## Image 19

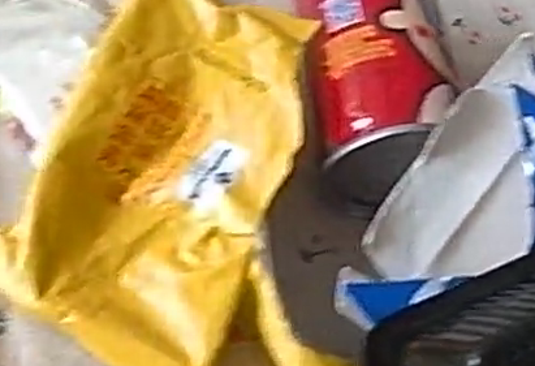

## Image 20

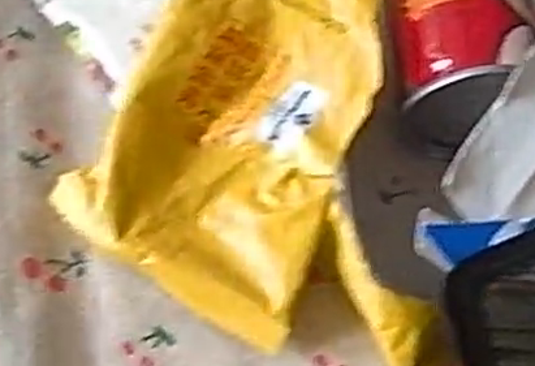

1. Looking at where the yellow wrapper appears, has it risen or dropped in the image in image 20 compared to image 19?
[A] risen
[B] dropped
[A] risen
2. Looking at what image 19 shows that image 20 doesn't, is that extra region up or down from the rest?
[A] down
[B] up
[B] up
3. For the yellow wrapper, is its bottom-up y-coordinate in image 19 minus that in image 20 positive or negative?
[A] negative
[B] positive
[A] negative
